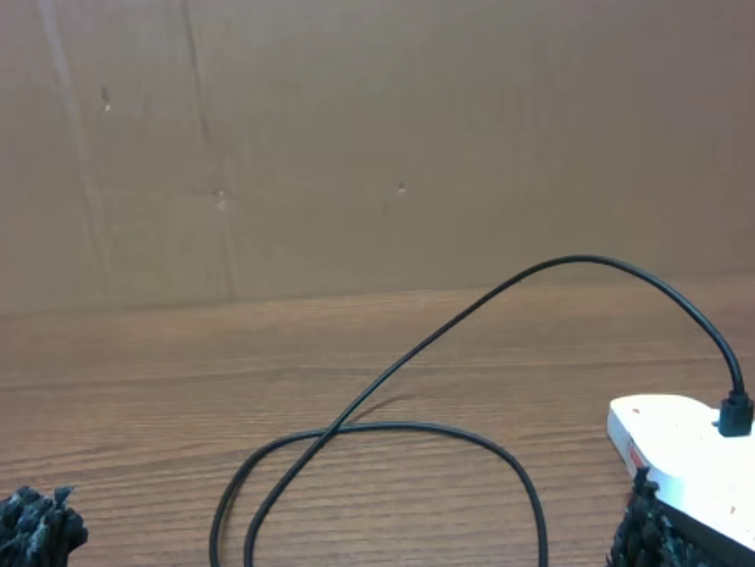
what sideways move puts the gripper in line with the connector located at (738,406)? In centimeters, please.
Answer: Estimate: 19.6 cm to the right.
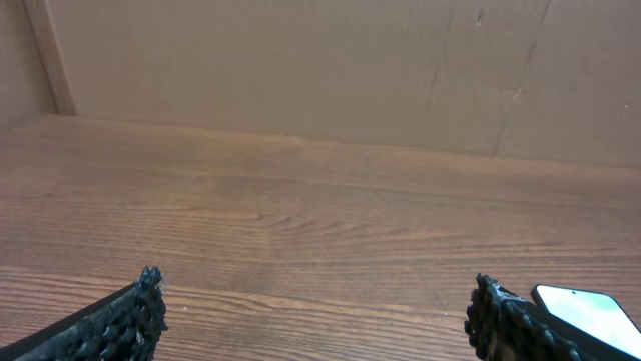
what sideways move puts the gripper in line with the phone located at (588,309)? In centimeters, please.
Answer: Estimate: 25.0 cm to the right.
